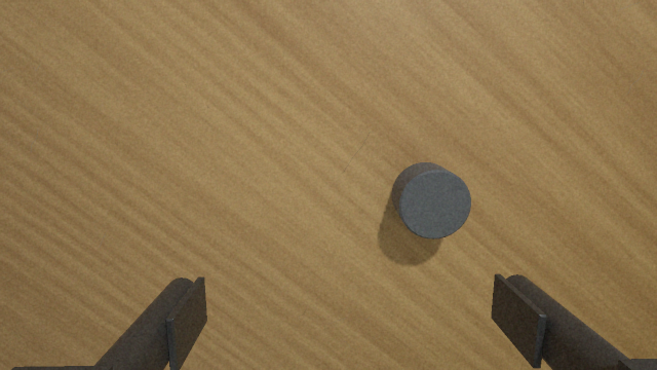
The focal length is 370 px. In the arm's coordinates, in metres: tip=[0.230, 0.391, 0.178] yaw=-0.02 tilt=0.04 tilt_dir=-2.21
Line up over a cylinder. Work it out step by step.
Cylinder: pixel (431, 200)
Going straight down, the gripper lands at: (342, 212)
Error right in the picture ≈ 0.051 m
Error up in the picture ≈ 0.016 m
Picture right, in the arm's axes = (cos(yaw), sin(yaw)) = (cos(-0.02), sin(-0.02)) = (1.000, -0.020)
Picture up, in the arm's axes = (-sin(yaw), cos(yaw)) = (0.020, 1.000)
Move = error right × picture right + error up × picture up = 0.051 × (1.000, -0.020) + 0.016 × (0.020, 1.000) = (0.051, 0.015) m
Goal = tip + move = (0.230, 0.391) + (0.051, 0.015) = (0.281, 0.406) m
Length of the move = √(0.051² + 0.015²) = 0.053 m
Lined up to begin with (within 0.02 m)? 0.053 ≥ 0.02, so no
